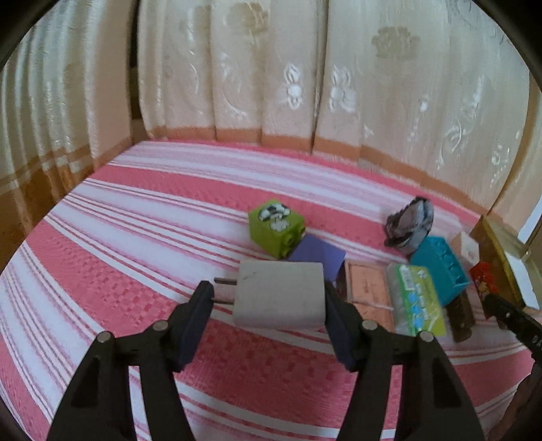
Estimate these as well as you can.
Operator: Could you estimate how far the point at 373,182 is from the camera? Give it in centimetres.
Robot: 31.8 cm
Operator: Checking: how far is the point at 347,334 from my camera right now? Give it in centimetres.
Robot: 7.0 cm
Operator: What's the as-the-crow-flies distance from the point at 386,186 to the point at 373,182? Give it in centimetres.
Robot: 2.7 cm
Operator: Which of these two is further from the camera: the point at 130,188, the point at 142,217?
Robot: The point at 130,188
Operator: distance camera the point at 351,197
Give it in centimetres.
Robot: 27.4 cm
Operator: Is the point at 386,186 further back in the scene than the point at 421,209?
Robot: Yes
